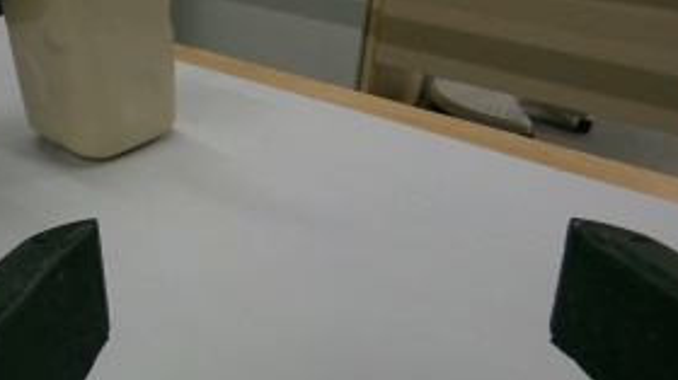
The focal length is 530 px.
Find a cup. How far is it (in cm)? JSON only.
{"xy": [88, 22], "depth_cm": 28.7}
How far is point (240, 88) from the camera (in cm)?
46.2
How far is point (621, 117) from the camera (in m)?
1.28
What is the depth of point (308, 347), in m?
0.22
